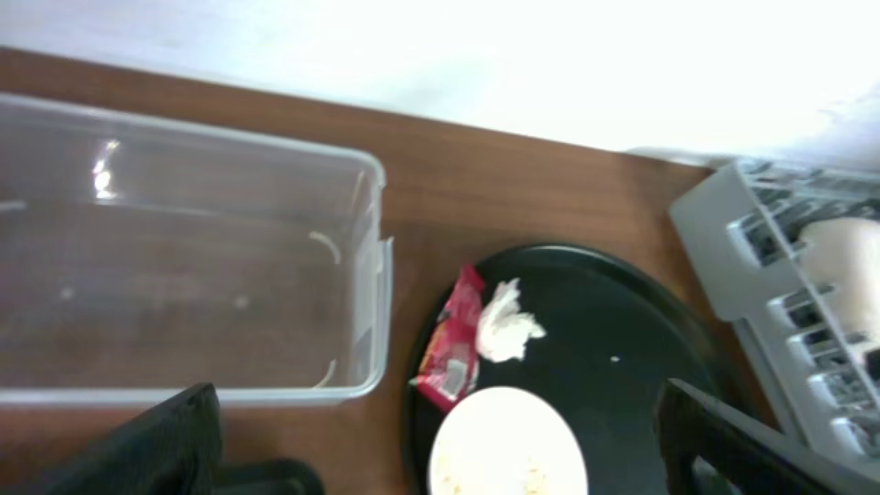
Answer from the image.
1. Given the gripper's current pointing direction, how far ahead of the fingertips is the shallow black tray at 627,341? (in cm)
30.1 centimetres
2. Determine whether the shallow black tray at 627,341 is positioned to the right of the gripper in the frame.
yes
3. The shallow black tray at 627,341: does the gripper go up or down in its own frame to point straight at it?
down
